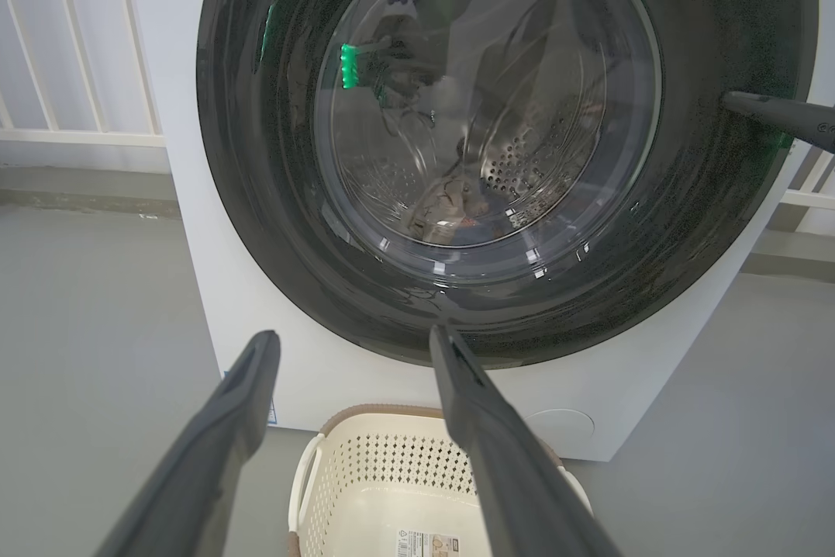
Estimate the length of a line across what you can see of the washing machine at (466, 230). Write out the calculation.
Actual size ≈ 54.5 cm
Edge pixels: (185, 230), (761, 230)
Size in the image = 761 - 185 = 576 px
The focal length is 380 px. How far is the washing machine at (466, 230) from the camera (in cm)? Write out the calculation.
Distance = focal length · actual size / size in the image = 380 · 54.5 / 576 = 36.0 cm
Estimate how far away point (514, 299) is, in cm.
36.8
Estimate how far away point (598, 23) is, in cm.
26.1
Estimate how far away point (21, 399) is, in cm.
58.3
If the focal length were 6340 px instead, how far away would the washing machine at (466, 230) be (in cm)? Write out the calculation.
Distance = focal length · actual size / size in the image = 6340 · 54.5 / 576 = 599.9 cm
